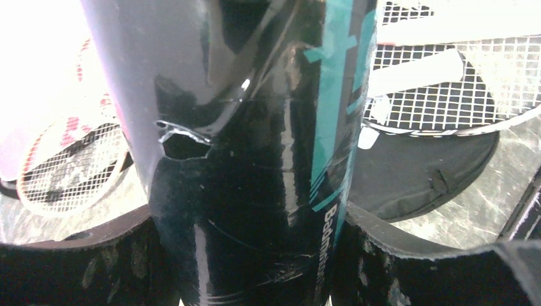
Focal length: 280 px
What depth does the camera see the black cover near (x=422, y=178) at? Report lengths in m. 0.255 m
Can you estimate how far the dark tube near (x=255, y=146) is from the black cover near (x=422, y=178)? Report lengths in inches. 9.6 in
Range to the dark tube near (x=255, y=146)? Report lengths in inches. 2.3 in
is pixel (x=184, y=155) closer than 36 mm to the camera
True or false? false
